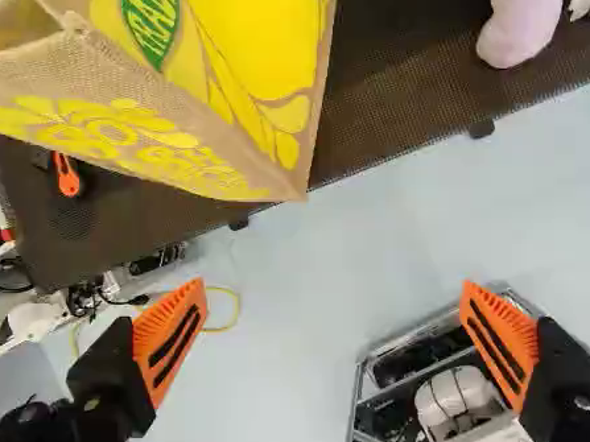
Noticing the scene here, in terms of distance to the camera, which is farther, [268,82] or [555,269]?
[555,269]

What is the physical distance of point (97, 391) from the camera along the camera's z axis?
4.41 inches

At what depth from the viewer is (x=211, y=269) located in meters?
1.190

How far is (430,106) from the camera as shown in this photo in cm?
39.5

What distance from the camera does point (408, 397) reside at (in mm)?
775

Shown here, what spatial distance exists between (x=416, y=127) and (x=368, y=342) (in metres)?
0.862

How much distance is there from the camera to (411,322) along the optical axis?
101.8 centimetres

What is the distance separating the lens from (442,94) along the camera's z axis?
389 millimetres

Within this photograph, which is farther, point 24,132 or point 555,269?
point 555,269

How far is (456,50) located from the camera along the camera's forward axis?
38.1 centimetres

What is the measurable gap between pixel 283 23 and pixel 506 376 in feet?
1.241

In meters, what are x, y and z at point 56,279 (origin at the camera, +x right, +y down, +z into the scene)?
(-0.407, 0.100, 0.589)

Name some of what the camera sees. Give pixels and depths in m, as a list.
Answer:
- bag (211, 9): 0.295 m
- bench (416, 90): 0.399 m

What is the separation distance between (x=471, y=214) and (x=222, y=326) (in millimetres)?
958

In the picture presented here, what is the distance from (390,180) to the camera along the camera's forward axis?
998 millimetres

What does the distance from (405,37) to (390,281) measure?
2.589 feet

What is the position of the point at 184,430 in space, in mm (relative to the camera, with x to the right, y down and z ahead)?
(-431, 827, 1291)
